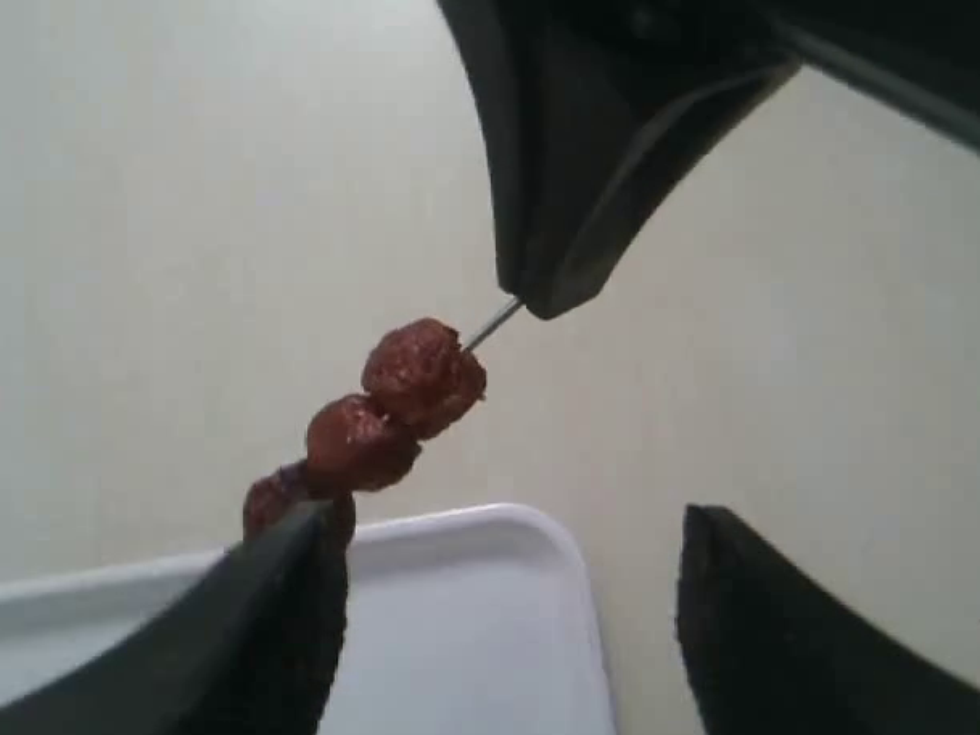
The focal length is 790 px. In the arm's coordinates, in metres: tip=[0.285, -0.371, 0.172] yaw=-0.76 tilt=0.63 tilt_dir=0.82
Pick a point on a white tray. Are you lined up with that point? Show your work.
White tray: at (472, 671)
Spot straight below the gripper: (515, 565)
Error right in the picture ≈ -0.016 m
Error up in the picture ≈ -0.037 m
Picture right, in the arm's axes = (cos(yaw), sin(yaw)) = (cos(-0.76), sin(-0.76)) = (0.725, -0.689)
Picture up, in the arm's axes = (-sin(yaw), cos(yaw)) = (0.689, 0.725)
Move = error right × picture right + error up × picture up = -0.016 × (0.725, -0.689) + (-0.037) × (0.689, 0.725) = (-0.037, -0.016) m
Goal = tip + move = (0.285, -0.371) + (-0.037, -0.016) = (0.248, -0.387) m
Length of the move = √((-0.037)² + (-0.016)²) = 0.040 m
Lined up (within 0.02 m)? 0.040 ≥ 0.02, so no
